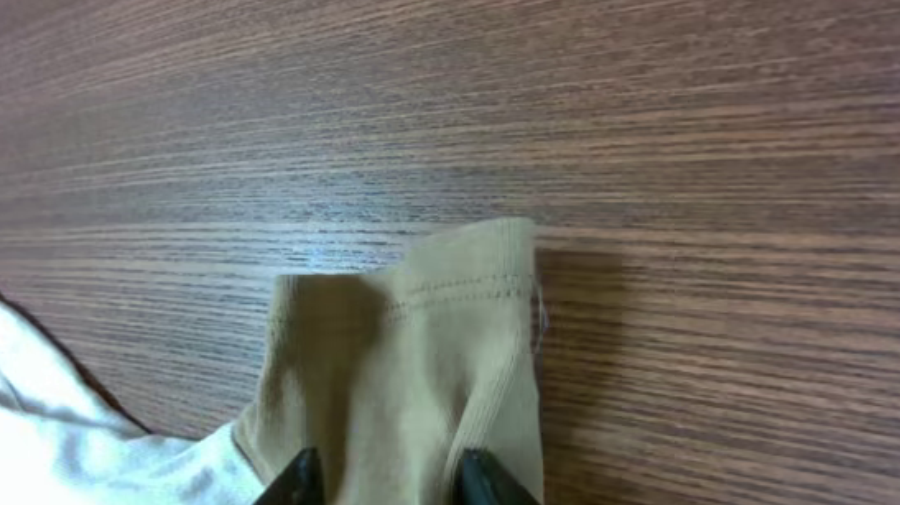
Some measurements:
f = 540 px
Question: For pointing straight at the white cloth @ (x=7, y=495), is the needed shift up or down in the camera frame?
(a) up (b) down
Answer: (b)

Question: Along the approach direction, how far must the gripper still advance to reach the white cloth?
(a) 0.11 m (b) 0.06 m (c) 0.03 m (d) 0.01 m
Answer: (b)

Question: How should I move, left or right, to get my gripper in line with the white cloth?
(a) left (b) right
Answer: (a)

